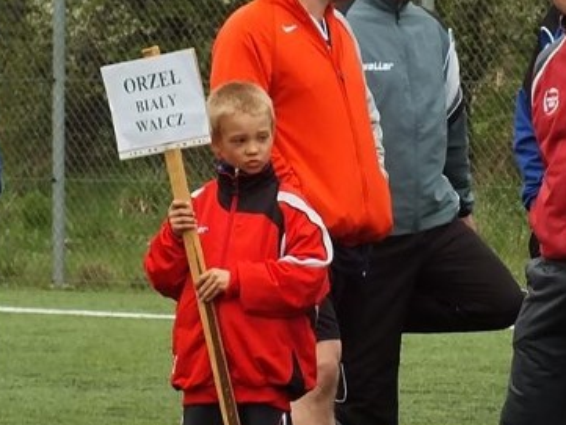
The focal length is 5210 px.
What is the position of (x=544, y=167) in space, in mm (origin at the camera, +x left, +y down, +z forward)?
(-708, -123, 14095)

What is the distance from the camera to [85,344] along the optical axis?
89.8 feet

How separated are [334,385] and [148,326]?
13.8m

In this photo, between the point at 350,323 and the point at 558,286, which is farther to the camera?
the point at 350,323

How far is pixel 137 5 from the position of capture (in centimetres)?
3272

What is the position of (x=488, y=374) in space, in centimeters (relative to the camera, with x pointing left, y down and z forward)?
(-97, 77, 2469)

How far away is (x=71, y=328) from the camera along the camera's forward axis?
94.7 ft

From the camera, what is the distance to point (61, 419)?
71.4 ft

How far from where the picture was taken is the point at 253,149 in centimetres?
1357

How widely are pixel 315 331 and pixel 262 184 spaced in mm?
1398

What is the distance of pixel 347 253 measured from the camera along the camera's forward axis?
15712 mm

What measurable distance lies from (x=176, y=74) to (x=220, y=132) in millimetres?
297

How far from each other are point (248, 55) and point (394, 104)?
5.33ft

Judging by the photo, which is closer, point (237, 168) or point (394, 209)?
point (237, 168)

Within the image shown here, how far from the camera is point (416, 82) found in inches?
643

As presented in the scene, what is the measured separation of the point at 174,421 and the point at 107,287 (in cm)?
1164

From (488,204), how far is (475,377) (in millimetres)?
6411

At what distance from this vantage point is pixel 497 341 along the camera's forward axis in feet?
90.2

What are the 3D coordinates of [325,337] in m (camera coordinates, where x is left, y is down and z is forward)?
(-0.13, 0.37, 15.41)

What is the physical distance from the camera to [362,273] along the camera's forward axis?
1586 centimetres

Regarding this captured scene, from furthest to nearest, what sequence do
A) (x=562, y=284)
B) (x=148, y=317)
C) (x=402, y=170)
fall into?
(x=148, y=317) → (x=402, y=170) → (x=562, y=284)

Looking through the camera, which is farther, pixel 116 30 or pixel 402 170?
pixel 116 30

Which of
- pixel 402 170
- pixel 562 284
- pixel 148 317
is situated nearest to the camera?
pixel 562 284
